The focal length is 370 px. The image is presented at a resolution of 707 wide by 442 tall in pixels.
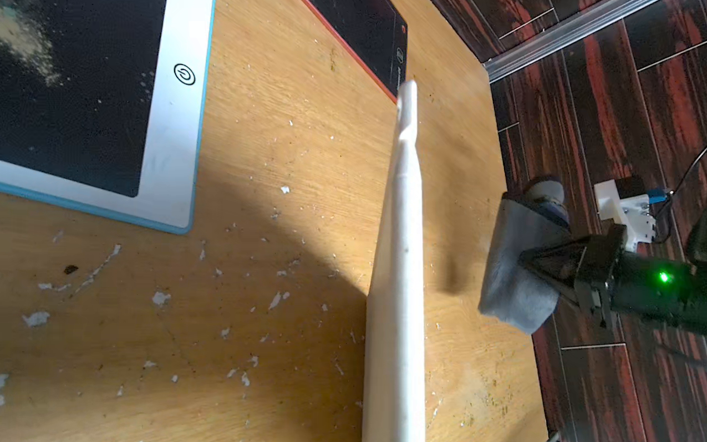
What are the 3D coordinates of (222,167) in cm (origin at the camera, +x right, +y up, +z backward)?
(-8.5, 3.2, -26.5)

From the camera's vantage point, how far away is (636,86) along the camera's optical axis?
65.2 cm

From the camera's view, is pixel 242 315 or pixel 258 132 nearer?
pixel 242 315

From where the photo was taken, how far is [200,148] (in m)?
0.256

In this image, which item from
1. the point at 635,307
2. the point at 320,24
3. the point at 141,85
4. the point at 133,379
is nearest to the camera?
the point at 133,379

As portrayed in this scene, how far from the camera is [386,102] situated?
45.3cm

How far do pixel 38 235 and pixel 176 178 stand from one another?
0.230 ft

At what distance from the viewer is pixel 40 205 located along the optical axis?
0.190 metres

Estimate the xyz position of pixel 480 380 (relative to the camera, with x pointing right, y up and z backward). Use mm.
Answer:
(170, -199, -464)

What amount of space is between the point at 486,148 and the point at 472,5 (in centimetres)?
23.9

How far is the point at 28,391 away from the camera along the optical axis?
0.169 meters

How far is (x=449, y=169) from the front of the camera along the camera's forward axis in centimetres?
54.6

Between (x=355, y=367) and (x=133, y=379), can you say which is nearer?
(x=133, y=379)

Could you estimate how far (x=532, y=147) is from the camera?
0.760 m

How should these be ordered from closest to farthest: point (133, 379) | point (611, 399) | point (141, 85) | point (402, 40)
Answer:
point (133, 379), point (141, 85), point (402, 40), point (611, 399)

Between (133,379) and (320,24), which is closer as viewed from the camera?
(133,379)

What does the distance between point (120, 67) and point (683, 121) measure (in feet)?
2.589

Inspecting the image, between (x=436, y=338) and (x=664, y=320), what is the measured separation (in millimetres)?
215

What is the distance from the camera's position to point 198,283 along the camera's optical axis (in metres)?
0.232

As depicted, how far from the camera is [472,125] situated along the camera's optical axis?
67.5cm

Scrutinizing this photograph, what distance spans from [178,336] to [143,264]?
0.041 m

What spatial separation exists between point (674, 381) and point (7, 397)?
77.7 centimetres

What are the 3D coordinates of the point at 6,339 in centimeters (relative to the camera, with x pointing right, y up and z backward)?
(-14.2, -4.7, -16.9)
